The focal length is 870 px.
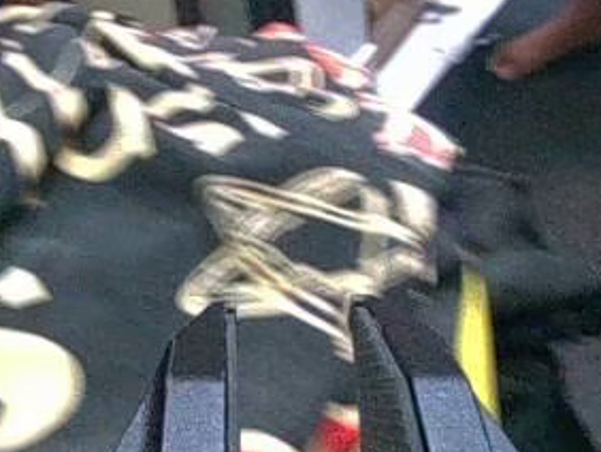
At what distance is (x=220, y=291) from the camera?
202 millimetres

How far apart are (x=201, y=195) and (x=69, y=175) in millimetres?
34

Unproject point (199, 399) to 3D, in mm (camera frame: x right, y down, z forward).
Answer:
(-10, 16, 82)

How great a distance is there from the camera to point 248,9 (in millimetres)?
1099

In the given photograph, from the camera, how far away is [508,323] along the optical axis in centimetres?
28.3

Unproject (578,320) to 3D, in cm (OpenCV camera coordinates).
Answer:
(9.1, 3.1, 30.0)

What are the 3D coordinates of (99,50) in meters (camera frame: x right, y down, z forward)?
(-0.057, -0.050, 0.242)

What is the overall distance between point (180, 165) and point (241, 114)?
28 mm

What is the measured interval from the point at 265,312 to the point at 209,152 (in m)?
0.04

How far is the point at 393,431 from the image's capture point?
3.38 inches

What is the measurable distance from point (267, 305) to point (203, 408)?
0.12 metres

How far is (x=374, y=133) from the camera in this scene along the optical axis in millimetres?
245

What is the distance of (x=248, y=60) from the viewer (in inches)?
10.72

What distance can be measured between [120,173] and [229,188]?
0.090 feet

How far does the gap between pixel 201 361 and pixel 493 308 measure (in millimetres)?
202

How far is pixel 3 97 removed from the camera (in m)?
0.22

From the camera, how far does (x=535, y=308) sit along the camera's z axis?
286mm

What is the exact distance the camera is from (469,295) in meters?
0.26
